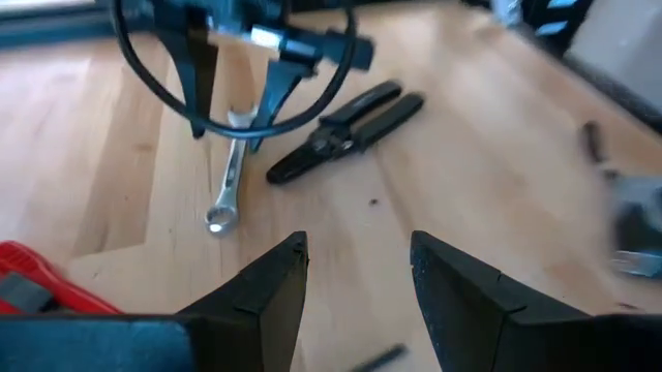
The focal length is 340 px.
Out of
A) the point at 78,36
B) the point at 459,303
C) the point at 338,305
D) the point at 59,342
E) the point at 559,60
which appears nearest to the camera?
the point at 59,342

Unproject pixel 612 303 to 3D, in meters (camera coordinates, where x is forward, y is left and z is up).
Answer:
(0.186, -0.157, -0.064)

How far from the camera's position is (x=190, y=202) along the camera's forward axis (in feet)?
0.780

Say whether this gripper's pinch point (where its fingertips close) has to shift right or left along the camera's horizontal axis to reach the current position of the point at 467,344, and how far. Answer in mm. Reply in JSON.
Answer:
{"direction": "right", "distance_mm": 19}

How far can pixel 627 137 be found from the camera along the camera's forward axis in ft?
0.903

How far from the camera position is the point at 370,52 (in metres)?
0.209

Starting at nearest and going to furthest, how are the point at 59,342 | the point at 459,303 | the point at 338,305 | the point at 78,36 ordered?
the point at 59,342, the point at 459,303, the point at 338,305, the point at 78,36

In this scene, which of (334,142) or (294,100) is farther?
(294,100)

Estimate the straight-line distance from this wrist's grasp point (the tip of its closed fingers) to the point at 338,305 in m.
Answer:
0.091

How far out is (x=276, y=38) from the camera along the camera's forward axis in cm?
22.0

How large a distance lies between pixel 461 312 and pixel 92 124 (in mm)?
344

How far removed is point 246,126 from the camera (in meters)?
0.289

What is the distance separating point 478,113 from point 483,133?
0.029m

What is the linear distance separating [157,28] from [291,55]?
86 millimetres

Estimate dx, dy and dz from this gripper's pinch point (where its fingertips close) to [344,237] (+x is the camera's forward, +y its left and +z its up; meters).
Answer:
(0.107, 0.003, -0.012)

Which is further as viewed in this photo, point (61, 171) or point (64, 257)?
point (61, 171)

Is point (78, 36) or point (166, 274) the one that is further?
point (78, 36)

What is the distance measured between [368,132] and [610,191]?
0.592 feet

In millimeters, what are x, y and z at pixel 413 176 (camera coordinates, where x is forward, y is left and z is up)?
(251, -60, 9)

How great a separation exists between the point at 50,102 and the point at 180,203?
0.685ft

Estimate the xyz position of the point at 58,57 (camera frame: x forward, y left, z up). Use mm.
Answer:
(381, 316, 151)

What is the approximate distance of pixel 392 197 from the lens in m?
0.238

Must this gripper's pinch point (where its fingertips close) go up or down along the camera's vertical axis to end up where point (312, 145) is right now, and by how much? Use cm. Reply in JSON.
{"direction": "up", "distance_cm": 5.3}

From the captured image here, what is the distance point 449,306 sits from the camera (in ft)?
0.259

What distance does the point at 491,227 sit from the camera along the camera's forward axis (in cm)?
22.0

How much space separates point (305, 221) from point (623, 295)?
19.2 centimetres

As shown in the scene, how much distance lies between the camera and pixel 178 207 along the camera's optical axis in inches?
9.25
